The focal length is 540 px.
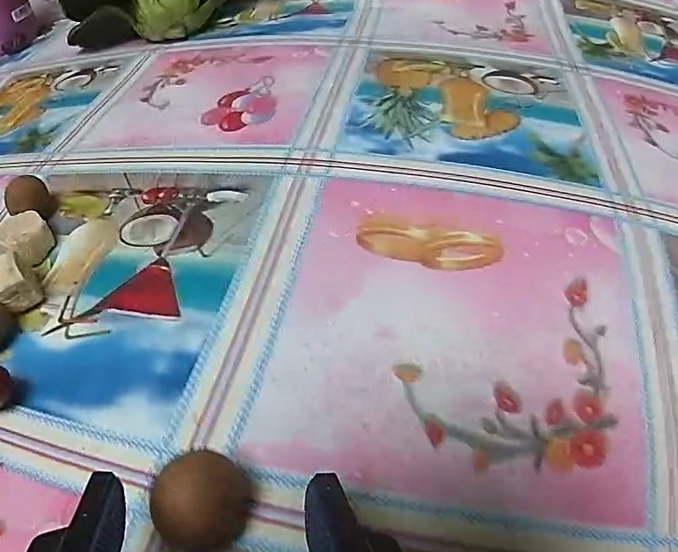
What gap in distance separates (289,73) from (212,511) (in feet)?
0.840

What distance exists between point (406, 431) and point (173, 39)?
340 millimetres

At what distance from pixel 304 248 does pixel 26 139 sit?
0.206 meters

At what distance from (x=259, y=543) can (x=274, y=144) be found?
178 mm

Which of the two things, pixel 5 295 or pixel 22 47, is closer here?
pixel 5 295

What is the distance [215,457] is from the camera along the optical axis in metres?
0.125

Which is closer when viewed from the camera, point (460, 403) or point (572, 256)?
point (460, 403)

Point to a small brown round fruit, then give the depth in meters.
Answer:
(201,499), 0.114 meters

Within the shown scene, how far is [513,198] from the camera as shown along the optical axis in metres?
0.215

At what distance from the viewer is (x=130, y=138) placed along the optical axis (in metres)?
0.265

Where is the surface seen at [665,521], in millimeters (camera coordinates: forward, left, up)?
(123, -98, -63)

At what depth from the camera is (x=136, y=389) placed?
0.158m

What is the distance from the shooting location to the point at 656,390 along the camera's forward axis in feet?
0.500

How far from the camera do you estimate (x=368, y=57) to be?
1.032ft

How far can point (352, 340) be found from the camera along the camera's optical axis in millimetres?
169

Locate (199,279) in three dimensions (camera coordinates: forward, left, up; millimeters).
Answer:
(189, 50, -1)

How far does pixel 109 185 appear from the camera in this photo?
234mm

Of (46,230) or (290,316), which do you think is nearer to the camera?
(290,316)
